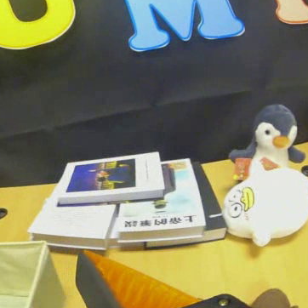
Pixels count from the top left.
Input: Work out how far the spot at pixel x=198, y=167 is from the camera's viewpoint.
A) 1252 millimetres
B) 706 millimetres
Output: B) 706 millimetres
Input: Work out how far the spot at pixel x=56, y=95 is from the camera's viewpoint.
A) 730 millimetres
B) 480 millimetres
C) 207 millimetres
D) 315 millimetres
Output: A) 730 millimetres
Input: Work out how far the spot at pixel x=118, y=304 is from the camera's viewpoint.
A) 99 millimetres
B) 209 millimetres
Output: A) 99 millimetres
Input: Work out how far the spot at pixel x=95, y=291 is from the camera's viewpoint.
A) 117 millimetres
B) 231 millimetres
C) 453 millimetres
Output: A) 117 millimetres
Input: Work out how far the spot at pixel x=226, y=102 is from the camera's viewpoint.
A) 191 millimetres
B) 799 millimetres
C) 390 millimetres
Output: B) 799 millimetres
Input: Work out how far the spot at pixel x=72, y=18 is from the camera's viewpoint.
A) 643 millimetres
B) 298 millimetres
Output: A) 643 millimetres
Input: What depth does the camera see the spot at pixel x=4, y=33 at?
A) 331 millimetres
B) 2201 millimetres
C) 1171 millimetres
D) 623 millimetres
Output: D) 623 millimetres
Input: Estimate the true distance between the spot at pixel x=198, y=167 and the spot at pixel x=226, y=102.
A) 246 millimetres
B) 509 millimetres
Output: A) 246 millimetres
